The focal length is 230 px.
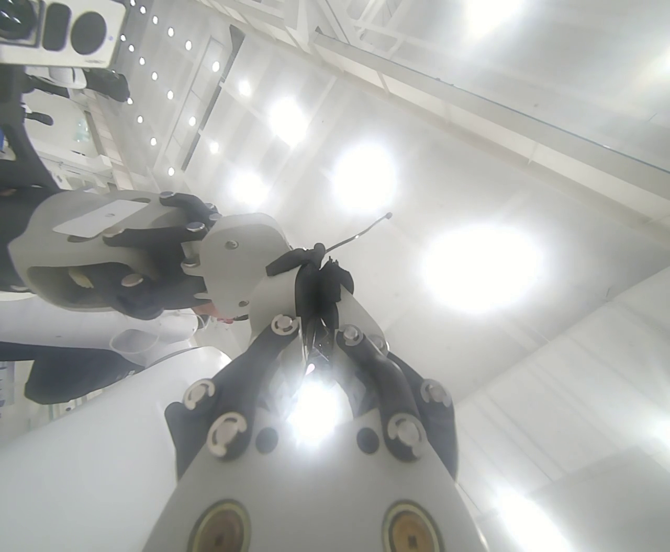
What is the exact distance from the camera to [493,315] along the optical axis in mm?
2215

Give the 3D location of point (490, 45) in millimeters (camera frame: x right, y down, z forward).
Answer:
(1551, -2109, 2146)

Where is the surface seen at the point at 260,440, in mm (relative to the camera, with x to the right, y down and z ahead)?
(-17, 46, 65)

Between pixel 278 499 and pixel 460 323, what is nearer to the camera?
pixel 278 499

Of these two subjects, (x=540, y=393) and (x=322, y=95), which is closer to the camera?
(x=540, y=393)

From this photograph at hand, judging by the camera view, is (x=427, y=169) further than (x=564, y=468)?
Yes

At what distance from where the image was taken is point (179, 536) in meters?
0.049

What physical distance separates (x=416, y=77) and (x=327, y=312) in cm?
281.8

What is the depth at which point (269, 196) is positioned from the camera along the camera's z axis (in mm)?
3791

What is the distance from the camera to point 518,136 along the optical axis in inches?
68.62

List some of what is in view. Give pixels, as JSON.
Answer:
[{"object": "zip tie", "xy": [361, 234]}]

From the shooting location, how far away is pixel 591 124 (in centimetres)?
153.2

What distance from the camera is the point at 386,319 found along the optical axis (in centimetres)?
275.5

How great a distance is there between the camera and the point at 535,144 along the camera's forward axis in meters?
1.709

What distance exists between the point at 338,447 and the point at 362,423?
1.1 centimetres

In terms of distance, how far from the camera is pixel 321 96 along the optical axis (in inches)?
131.20

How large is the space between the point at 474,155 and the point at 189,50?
6.142 metres

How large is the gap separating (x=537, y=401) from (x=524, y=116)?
209.2 centimetres
